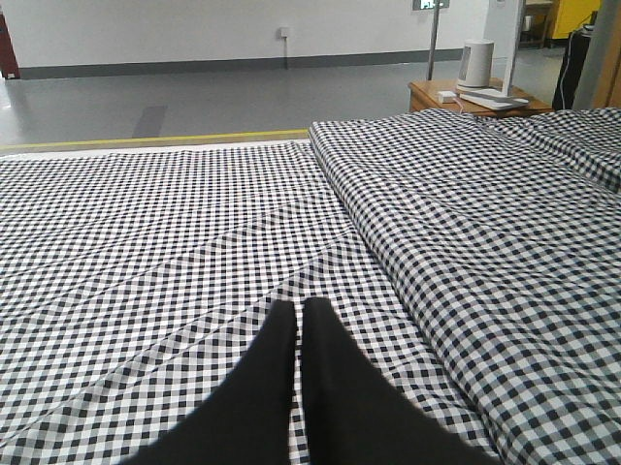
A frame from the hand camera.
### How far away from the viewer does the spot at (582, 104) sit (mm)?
approximately 2010 mm

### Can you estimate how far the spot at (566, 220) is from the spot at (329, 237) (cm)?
approximately 43 cm

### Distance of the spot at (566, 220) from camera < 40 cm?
no

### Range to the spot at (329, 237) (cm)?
approximately 100 cm

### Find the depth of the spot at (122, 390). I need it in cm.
approximately 65 cm

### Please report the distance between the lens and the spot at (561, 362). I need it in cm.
approximately 57 cm

